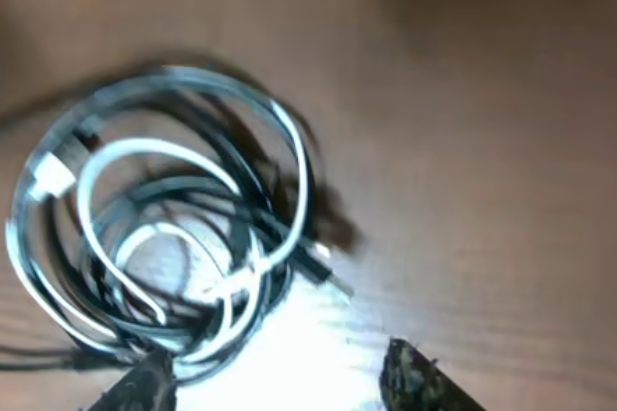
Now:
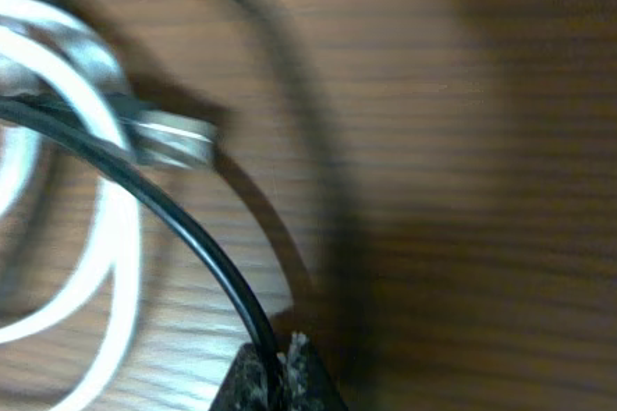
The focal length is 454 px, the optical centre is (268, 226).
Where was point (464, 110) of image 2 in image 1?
[335, 102]
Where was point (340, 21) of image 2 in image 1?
[275, 54]
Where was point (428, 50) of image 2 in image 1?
[318, 71]
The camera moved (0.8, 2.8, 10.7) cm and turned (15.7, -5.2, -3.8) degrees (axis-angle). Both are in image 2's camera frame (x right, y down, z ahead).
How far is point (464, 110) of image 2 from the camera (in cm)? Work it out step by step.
In image 1: (335, 102)
Lens distortion: small
Corrected for the turn = (335, 102) rotated by (-15.7, 5.2, 3.8) degrees = (379, 234)
Parallax in y = 234 − 110 = 124 px
Pixels from centre = 234 − 226 = 8 px
Depth = (focal length × move down − pixels from centre × move ahead) ÷ parallax = (454 × 2.8 − 8 × 10.7) ÷ 124 = (1271.2 − 85.6) ÷ 124 = 1185.6 ÷ 124 = 9.6 cm
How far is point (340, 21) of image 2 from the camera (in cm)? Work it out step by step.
In image 1: (275, 54)
Lens distortion: small
Corrected for the turn = (275, 54) rotated by (-15.7, 5.2, 3.8) degrees = (322, 187)
Parallax in y = 187 − 21 = 166 px
Pixels from centre = 187 − 226 = -39 px
Depth = (focal length × move down − pixels from centre × move ahead) ÷ parallax = (454 × 2.8 − (-39) × 10.7) ÷ 166 = (1271.2 − (-417.3)) ÷ 166 = 1688.5 ÷ 166 = 10.2 cm
